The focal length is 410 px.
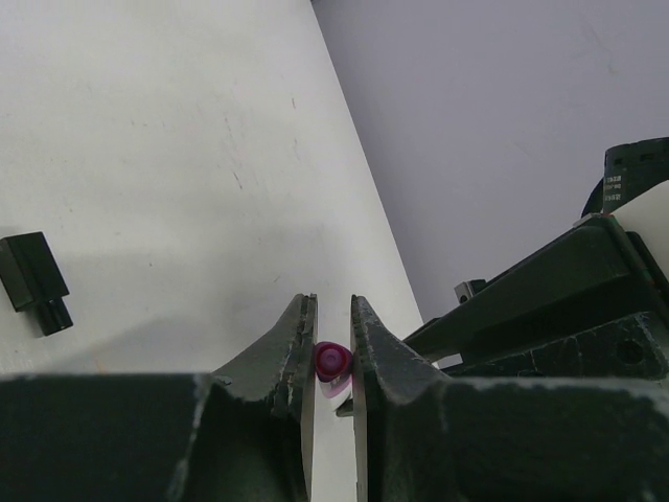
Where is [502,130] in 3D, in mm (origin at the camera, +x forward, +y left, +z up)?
(499, -205, 153)

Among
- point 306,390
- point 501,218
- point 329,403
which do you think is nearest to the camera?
point 306,390

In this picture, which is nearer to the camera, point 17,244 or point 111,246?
point 17,244

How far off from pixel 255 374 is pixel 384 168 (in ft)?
1.67

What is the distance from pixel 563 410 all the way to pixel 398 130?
55.1 cm

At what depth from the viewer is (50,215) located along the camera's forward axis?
0.15m

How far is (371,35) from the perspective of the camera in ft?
1.80

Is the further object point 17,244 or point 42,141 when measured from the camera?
point 42,141

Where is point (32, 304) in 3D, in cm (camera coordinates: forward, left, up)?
(12.8, 9.6, -1.6)

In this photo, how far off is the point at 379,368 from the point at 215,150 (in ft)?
0.69

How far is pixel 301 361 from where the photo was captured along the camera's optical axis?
0.09 meters

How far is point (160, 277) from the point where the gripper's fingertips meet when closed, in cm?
8.7

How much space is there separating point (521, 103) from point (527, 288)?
41.2 centimetres

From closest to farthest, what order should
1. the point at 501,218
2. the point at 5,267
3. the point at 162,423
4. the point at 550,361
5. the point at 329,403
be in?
the point at 162,423 → the point at 5,267 → the point at 550,361 → the point at 329,403 → the point at 501,218

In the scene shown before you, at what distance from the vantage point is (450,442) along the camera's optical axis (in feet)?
0.10

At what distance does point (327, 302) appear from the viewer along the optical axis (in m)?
0.32

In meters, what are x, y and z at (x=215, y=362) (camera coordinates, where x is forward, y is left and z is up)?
(0.199, 0.058, -0.052)

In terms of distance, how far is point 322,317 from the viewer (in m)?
0.30

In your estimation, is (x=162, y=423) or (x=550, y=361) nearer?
(x=162, y=423)

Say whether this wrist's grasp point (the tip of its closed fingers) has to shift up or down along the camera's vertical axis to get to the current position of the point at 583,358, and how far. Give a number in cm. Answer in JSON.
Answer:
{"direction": "down", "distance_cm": 1.8}

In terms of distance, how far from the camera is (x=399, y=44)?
536 millimetres

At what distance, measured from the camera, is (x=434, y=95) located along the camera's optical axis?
52.6 cm

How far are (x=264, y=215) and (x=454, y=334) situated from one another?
0.522ft

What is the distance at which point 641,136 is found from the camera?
0.44 meters

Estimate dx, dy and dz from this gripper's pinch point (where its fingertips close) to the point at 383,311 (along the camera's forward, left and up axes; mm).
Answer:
(264, -48, -38)

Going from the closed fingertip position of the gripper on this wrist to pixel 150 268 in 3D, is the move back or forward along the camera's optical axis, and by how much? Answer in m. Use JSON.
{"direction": "forward", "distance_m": 0.033}
